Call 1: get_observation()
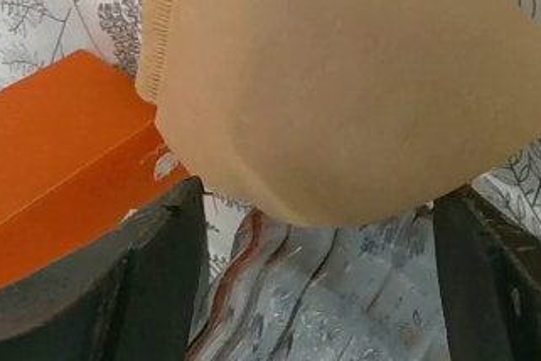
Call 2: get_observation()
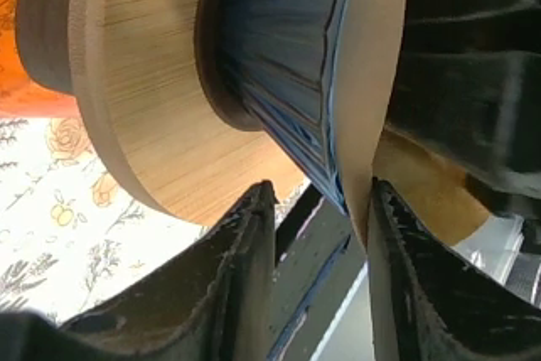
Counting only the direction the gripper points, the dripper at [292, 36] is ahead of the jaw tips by 1.0 inches.
